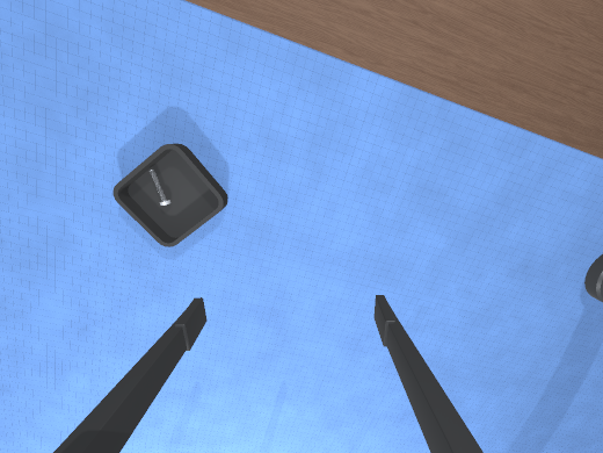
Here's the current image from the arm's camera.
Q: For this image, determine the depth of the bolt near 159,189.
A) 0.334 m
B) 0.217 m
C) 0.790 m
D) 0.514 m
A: A) 0.334 m
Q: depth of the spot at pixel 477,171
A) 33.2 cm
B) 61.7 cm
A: A) 33.2 cm
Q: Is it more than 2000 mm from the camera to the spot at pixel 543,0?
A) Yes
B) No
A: B) No
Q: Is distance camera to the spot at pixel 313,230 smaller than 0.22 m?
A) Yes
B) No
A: B) No
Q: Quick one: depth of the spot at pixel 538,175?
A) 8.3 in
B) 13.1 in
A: B) 13.1 in
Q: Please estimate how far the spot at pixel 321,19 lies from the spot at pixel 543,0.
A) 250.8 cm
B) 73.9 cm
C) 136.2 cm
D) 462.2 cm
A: B) 73.9 cm
